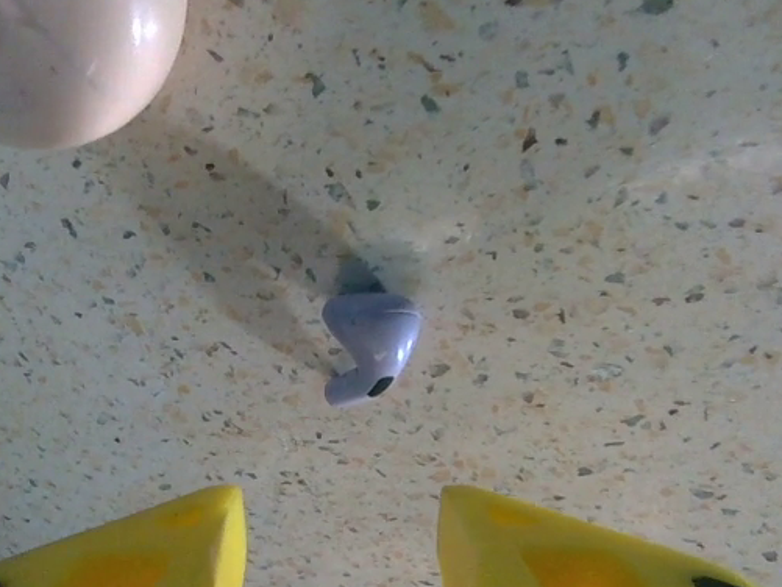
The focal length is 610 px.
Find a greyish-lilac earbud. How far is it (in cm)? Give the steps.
Location: (372, 347)
Opposite edges: (370, 292), (374, 395)
Size in pixels = √((374 - 370)² + (395 - 292)²) = 103 px
True size ≈ 1.8 cm
Depth = focal length · true size / size in pixels = 610 · 1.8 / 103 = 10.7 cm
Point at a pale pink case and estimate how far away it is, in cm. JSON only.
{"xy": [10, 2], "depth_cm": 7.2}
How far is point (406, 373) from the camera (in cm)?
12.2
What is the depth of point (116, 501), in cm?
17.9
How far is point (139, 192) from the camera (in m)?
0.110
